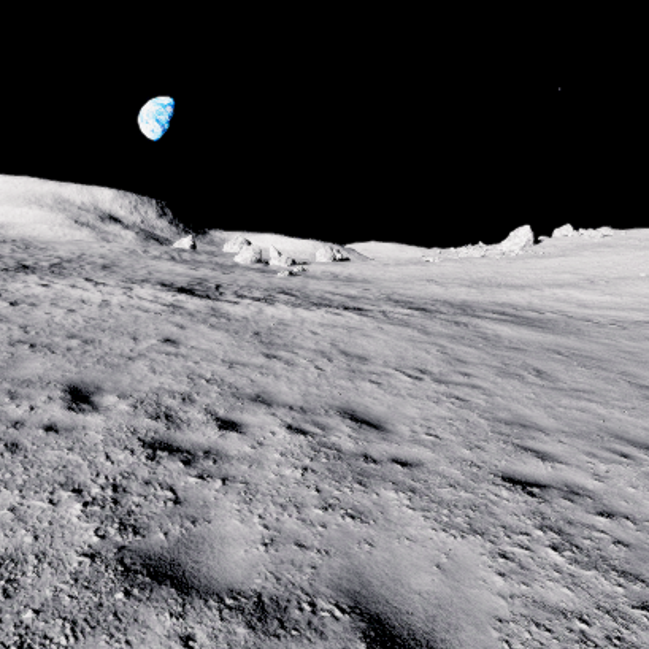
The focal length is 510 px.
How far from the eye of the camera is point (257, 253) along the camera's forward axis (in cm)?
5559

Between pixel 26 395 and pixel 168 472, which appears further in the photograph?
pixel 26 395

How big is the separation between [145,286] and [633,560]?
20.5 meters

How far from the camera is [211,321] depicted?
1447 centimetres

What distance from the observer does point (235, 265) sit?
165ft

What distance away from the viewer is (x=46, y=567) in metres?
3.87

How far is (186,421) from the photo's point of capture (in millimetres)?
6855

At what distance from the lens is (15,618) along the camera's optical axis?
339cm

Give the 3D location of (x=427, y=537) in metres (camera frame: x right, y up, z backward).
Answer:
(0.92, -1.84, -4.68)

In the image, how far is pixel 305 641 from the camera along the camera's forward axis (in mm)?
3411

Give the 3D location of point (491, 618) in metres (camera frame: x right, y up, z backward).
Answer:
(1.17, -2.01, -3.75)

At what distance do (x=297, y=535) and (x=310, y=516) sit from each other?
0.33 m

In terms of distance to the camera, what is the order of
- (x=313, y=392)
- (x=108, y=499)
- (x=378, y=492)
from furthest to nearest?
1. (x=313, y=392)
2. (x=378, y=492)
3. (x=108, y=499)

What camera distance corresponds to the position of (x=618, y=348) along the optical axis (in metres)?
15.5

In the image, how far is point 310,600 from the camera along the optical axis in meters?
3.77

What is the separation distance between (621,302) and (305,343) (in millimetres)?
23717

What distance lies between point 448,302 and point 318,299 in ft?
25.2

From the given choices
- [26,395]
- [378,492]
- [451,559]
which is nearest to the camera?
[451,559]

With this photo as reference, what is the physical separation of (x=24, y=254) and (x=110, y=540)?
3816 centimetres

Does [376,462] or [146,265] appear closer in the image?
[376,462]

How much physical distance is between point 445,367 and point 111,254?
141 ft

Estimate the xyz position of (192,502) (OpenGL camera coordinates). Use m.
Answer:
(-1.19, -1.59, -4.91)

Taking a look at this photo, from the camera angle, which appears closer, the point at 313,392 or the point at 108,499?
the point at 108,499
